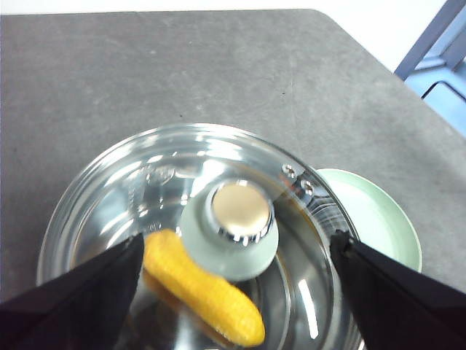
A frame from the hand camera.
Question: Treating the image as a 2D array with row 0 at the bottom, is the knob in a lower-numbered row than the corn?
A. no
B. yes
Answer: A.

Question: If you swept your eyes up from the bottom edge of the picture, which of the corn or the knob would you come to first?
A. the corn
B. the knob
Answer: A.

